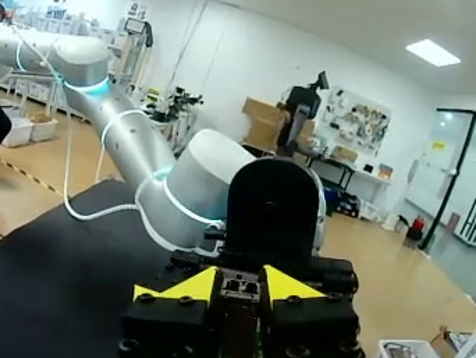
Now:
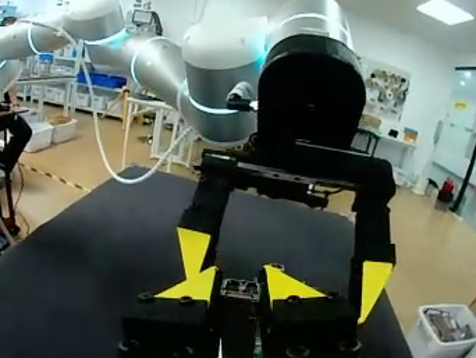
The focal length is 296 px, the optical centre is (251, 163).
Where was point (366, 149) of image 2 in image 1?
[340, 182]
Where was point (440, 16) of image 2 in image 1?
[428, 57]
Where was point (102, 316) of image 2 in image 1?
[75, 325]
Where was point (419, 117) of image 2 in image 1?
[396, 155]
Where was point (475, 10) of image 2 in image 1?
[463, 54]
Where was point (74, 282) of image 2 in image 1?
[49, 288]
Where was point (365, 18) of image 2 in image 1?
[353, 52]
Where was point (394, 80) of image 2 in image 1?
[375, 116]
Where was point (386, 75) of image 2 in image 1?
[367, 111]
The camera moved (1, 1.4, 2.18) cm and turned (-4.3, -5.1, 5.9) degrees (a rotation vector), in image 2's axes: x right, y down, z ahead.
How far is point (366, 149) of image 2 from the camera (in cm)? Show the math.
In image 1: (340, 182)
Lens distortion: too large to triangulate
Depth by eye ~ 426.8 cm
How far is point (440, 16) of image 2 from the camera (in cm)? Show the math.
In image 1: (428, 57)
Lens distortion: too large to triangulate
Depth by eye ~ 283.0 cm
